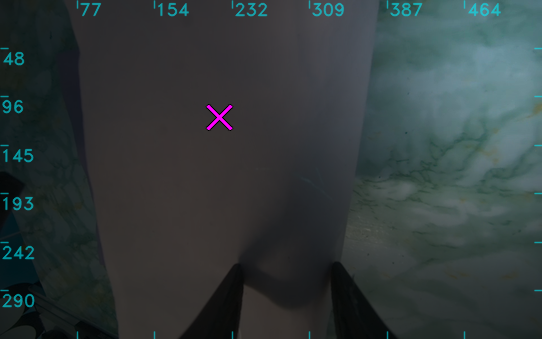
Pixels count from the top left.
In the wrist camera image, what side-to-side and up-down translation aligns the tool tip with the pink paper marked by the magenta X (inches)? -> left 1.0, up 2.7
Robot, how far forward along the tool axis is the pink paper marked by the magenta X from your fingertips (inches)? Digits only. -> 0.6
